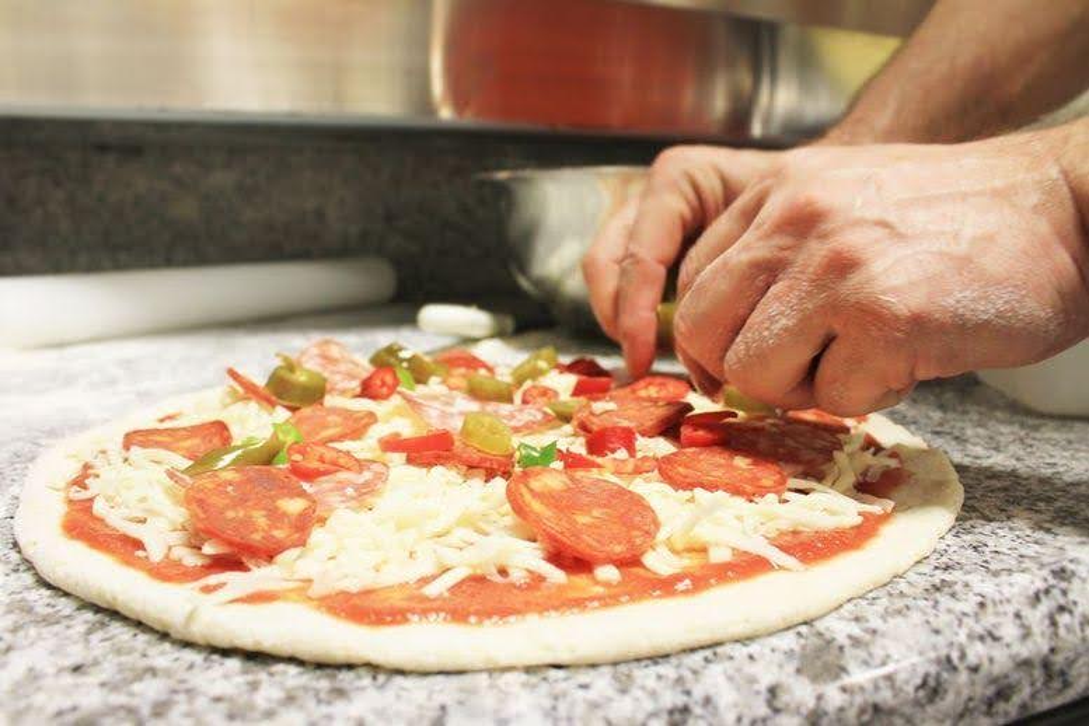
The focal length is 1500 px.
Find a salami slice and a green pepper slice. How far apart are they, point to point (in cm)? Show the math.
Salami slice: pixel (464, 404), depth: about 63.3 cm
Green pepper slice: pixel (237, 456), depth: about 54.0 cm
Gap in the image plane: about 7.8 cm
Depth gap = 63.3 - 54.0 = 9.3 cm
Straight-line distance = sqrt(gap in the image plane^2 + depth gap^2) = sqrt(7.8^2 + 9.3^2) = 12.1 cm
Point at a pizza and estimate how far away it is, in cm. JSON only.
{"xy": [478, 508], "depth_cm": 50.1}
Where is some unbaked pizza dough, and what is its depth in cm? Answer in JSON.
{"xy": [485, 638], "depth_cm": 43.7}
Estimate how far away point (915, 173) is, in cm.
51.6
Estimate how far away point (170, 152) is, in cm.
94.5
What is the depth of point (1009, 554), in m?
0.507
